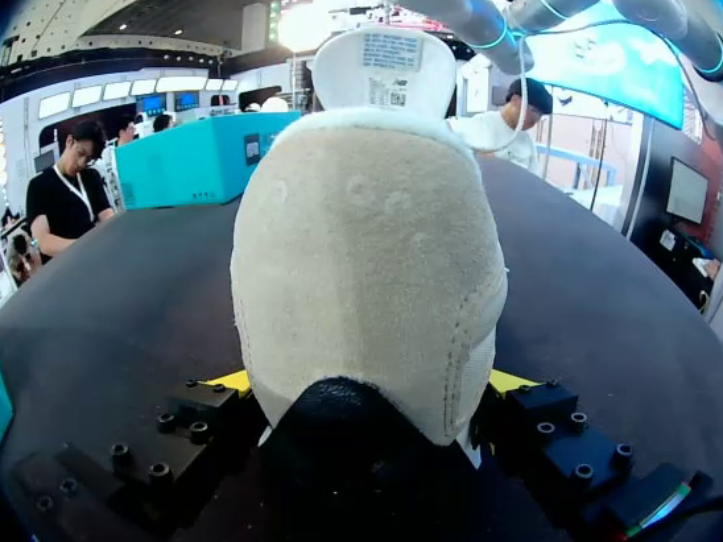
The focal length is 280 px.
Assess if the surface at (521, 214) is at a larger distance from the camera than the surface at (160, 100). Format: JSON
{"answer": false}
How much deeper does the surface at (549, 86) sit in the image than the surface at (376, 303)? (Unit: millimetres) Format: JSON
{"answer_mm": 958}
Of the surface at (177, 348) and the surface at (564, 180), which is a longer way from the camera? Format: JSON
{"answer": "surface at (564, 180)"}
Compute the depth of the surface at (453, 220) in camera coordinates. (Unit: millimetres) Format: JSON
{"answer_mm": 53}
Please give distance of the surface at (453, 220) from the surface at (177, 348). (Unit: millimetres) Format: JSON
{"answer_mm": 178}
